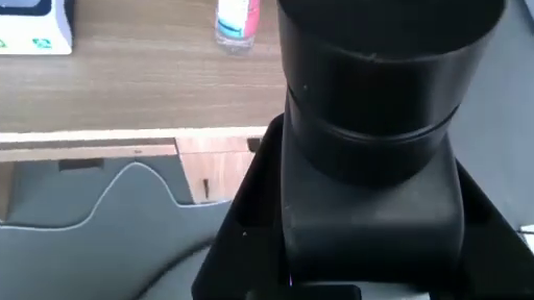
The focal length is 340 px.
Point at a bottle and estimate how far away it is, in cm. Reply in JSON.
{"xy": [238, 35], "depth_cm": 48.7}
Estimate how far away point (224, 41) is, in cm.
50.0
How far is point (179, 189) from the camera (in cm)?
108.2
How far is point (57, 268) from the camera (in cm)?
91.9
